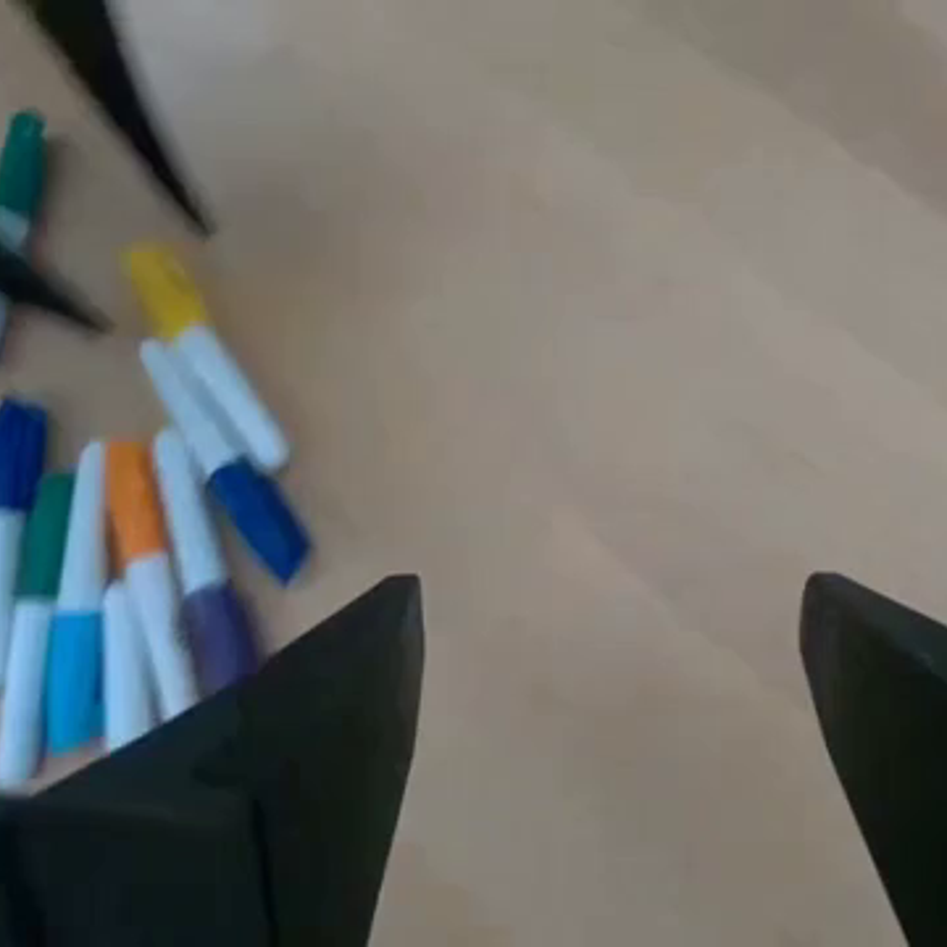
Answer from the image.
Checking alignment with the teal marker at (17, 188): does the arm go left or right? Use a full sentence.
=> The lateral correction needed for the teal marker at (17, 188) is to the left.
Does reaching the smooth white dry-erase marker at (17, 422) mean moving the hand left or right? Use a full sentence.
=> Horizontally, the smooth white dry-erase marker at (17, 422) is offset from the gripper to the left.
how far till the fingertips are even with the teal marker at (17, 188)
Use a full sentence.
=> In the pointing direction, the distance still to close between the jaws and the teal marker at (17, 188) is 7.5 inches.
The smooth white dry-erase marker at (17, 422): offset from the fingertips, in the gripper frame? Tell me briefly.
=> Move 6.8 inches left, 0.8 inches down and 5.8 inches forward.
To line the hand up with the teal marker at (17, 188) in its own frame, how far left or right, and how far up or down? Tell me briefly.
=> Go 7.2 inches left and 1.8 inches up.
